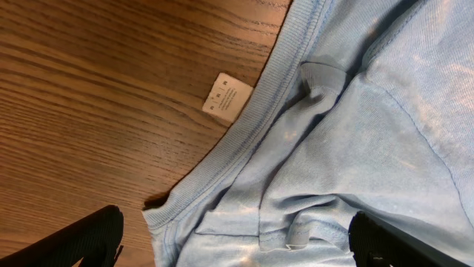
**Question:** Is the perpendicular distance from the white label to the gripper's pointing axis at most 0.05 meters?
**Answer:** yes

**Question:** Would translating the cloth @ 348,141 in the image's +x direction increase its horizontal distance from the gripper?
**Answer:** yes

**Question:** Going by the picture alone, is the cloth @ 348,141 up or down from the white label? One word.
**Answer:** down

